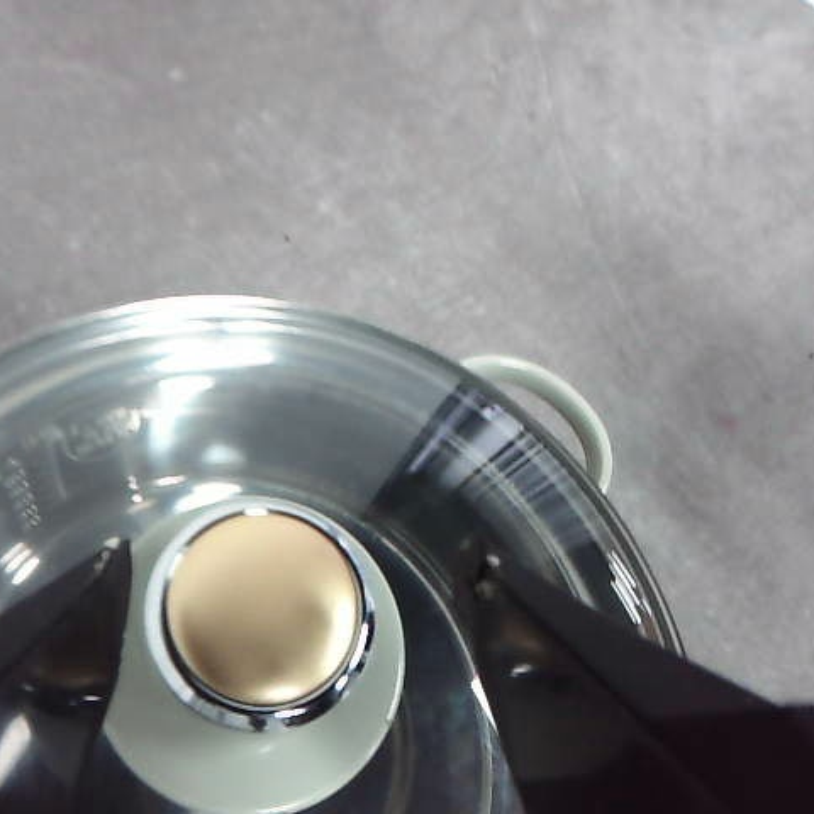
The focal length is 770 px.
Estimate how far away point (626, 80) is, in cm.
58.5
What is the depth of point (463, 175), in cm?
50.8
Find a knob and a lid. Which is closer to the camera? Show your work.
Knob: at (260, 614), depth ≈ 15.0 cm
Lid: at (46, 458), depth ≈ 24.3 cm
Compare the depths: 15.0 < 24.3
Closer to the camera: knob
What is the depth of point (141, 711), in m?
0.160
